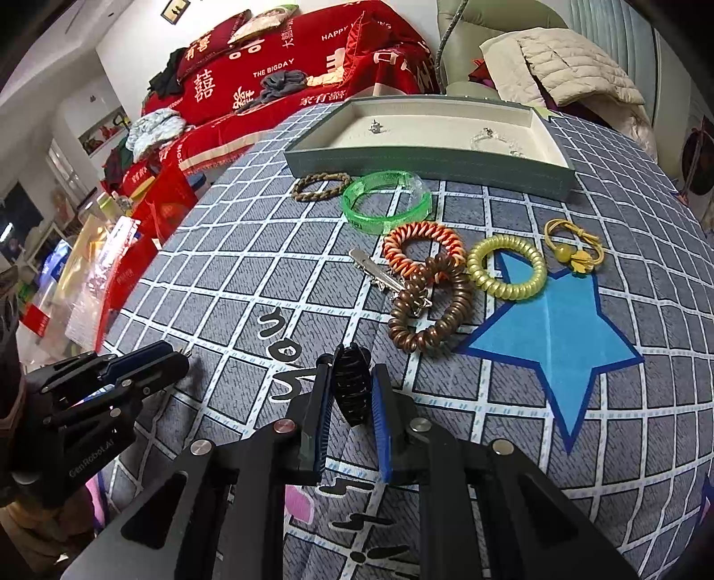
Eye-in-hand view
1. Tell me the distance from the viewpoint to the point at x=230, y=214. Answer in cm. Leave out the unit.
27.4
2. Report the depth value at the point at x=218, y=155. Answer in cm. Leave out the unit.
119.0
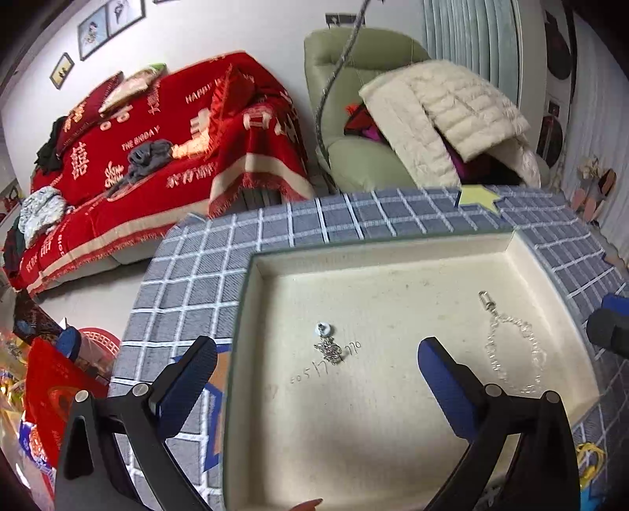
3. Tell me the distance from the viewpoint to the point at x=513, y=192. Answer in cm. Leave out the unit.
32.2
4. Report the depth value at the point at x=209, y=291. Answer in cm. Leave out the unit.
23.5
